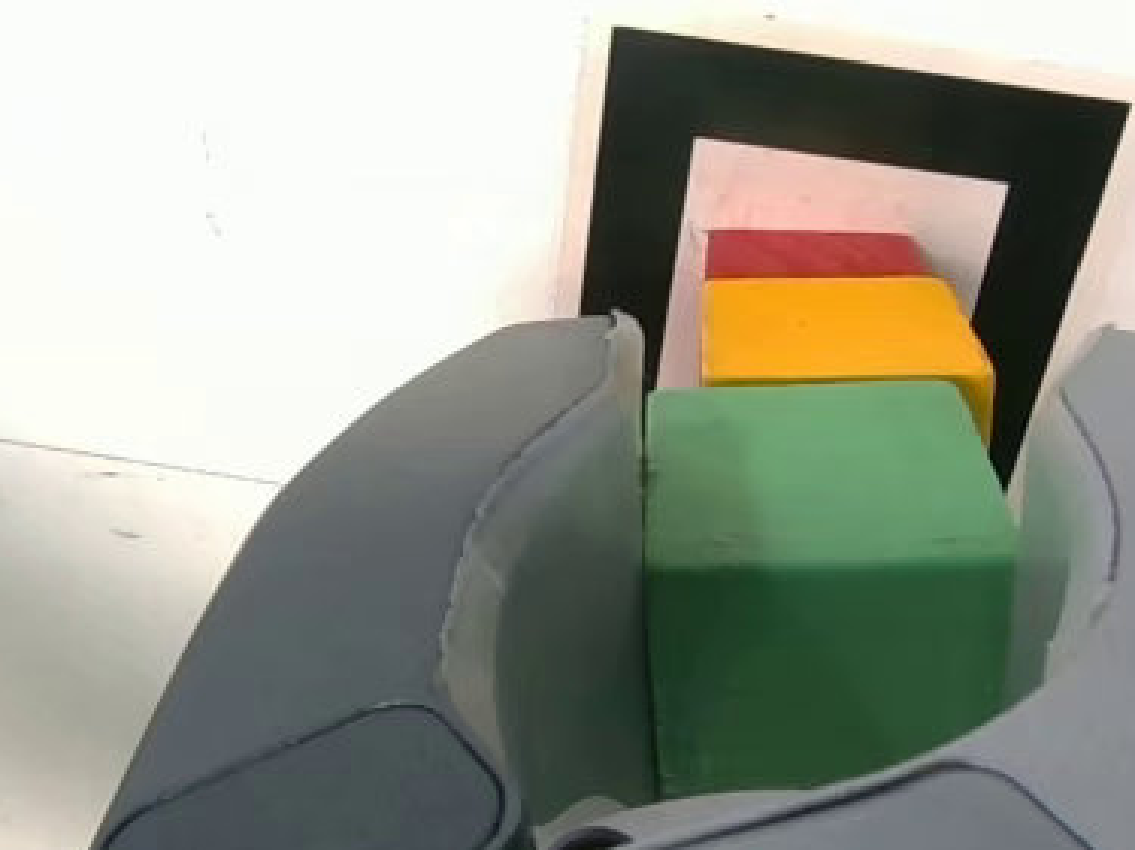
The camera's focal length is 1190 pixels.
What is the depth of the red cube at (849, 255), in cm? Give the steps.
Actual size ≈ 4.3 cm
Edges: (706, 255), (927, 255)
Size in pixels = 927 − 706 = 221 px
Depth = focal length × actual size / size in pixels = 1190 × 4.3 / 221 = 23.2 cm
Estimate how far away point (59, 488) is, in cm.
27.6
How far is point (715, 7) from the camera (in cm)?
21.6
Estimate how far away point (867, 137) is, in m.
0.225
